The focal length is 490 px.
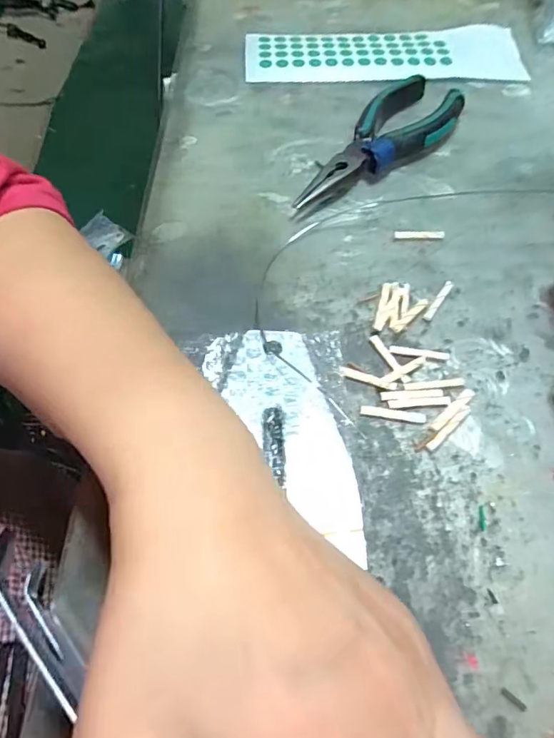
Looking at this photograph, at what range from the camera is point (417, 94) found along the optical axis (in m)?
0.358

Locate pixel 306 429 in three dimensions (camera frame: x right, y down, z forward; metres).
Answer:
(0.013, 0.026, 0.207)

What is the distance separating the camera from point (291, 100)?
36.4 centimetres

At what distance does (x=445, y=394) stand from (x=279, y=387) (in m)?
0.084

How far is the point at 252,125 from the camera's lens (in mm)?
346

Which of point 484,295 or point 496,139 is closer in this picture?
point 484,295

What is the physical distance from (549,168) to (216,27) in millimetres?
283

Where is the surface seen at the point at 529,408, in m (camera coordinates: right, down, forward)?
(0.124, 0.019, 0.239)

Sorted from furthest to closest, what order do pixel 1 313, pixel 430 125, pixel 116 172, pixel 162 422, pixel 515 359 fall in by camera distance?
pixel 116 172 → pixel 430 125 → pixel 515 359 → pixel 1 313 → pixel 162 422

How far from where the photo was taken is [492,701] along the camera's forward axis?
0.178 metres

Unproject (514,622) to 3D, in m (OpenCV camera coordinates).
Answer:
(0.093, 0.099, 0.192)

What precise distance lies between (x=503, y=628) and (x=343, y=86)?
0.365m

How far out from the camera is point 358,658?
0.384ft

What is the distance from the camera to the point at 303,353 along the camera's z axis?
233mm

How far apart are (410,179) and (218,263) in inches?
5.66

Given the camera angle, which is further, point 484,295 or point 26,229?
point 484,295

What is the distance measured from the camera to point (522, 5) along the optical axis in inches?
17.24

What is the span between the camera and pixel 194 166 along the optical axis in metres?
0.324

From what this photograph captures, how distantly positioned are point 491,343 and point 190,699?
218 mm

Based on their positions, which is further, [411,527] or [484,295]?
[484,295]

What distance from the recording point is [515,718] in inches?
6.92

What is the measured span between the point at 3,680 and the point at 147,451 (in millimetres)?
201

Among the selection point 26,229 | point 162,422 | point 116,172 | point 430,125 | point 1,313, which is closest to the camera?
point 162,422
